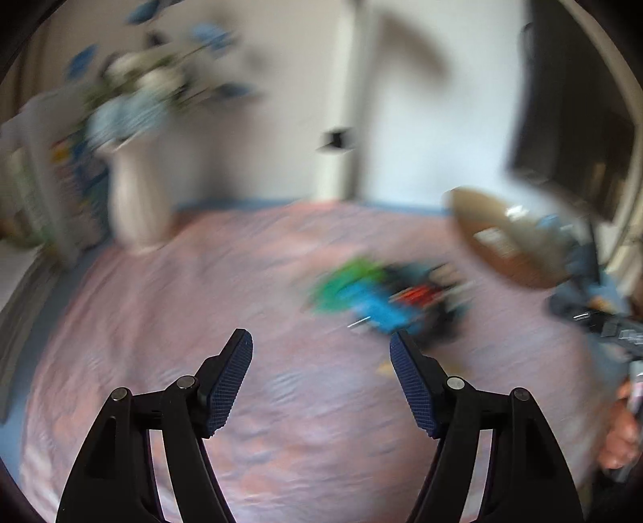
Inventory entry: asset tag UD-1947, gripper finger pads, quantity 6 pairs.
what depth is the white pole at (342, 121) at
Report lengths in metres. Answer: 0.30 m
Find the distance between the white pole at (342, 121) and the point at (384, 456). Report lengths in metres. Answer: 0.38 m
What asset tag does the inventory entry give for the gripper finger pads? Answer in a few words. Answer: UD-1947
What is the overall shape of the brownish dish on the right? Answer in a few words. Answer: Round and shallow
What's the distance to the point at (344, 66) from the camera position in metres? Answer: 0.25 m
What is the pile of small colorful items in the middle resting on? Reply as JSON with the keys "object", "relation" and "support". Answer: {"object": "pile of small colorful items", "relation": "on", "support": "pink cloth"}
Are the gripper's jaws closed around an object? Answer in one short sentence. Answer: No, the jaws are open and empty.
